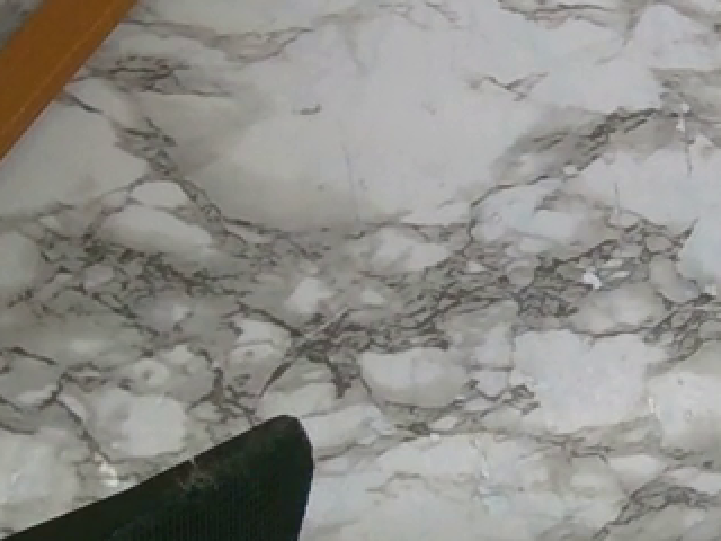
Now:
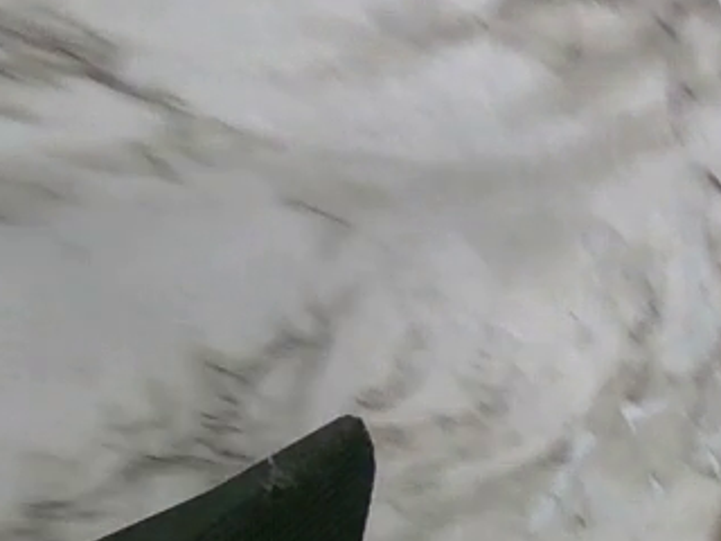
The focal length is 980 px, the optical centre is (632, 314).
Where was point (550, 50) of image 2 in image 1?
out of view
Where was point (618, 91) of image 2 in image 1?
out of view
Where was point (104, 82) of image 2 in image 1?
out of view
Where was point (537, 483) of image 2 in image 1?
out of view
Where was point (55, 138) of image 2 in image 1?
out of view
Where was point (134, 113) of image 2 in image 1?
out of view
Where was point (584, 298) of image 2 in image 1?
out of view
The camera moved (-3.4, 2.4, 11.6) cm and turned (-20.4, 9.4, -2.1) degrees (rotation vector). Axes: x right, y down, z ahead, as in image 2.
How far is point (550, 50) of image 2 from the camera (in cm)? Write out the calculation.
In image 1: out of view, so can't triangulate
Estimated depth ≈ 27.7 cm
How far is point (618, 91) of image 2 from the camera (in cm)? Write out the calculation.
In image 1: out of view, so can't triangulate
Estimated depth ≈ 29.1 cm
